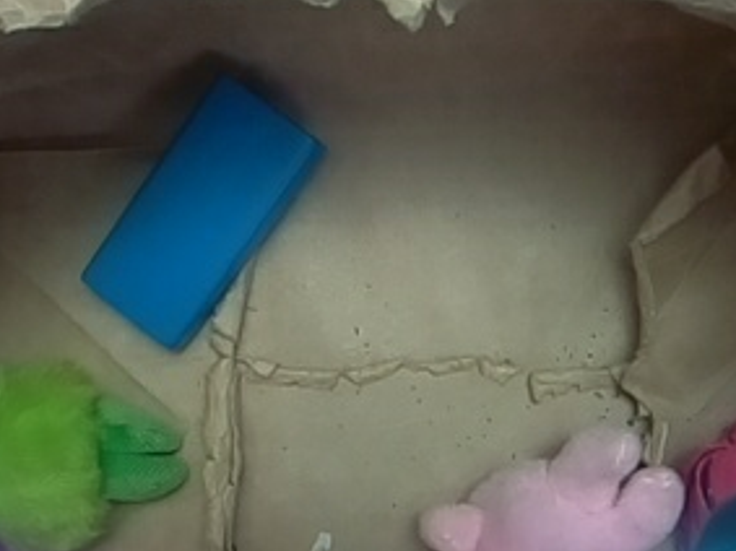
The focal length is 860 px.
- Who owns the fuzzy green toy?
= Can't tell from the photo
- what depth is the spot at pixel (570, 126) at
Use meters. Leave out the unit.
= 0.221
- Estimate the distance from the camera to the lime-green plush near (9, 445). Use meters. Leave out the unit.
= 0.182
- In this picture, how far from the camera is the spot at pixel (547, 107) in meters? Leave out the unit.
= 0.222
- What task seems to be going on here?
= Picking items from a cardboard box
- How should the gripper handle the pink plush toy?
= Grip it gently; it's soft
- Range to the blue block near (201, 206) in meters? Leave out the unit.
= 0.201
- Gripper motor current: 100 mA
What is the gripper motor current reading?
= The gripper motor current reads 100 mA.
